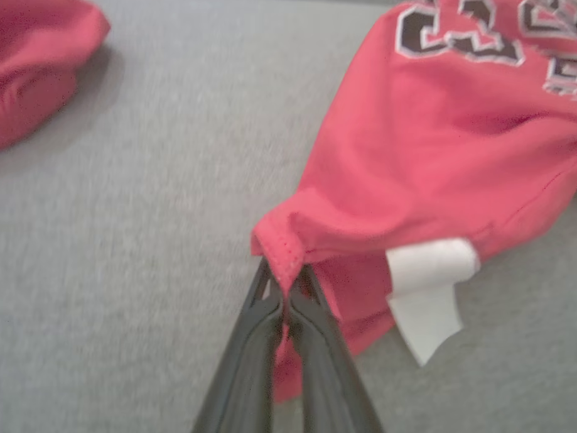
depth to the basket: basket not visible
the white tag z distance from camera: 10.2 cm
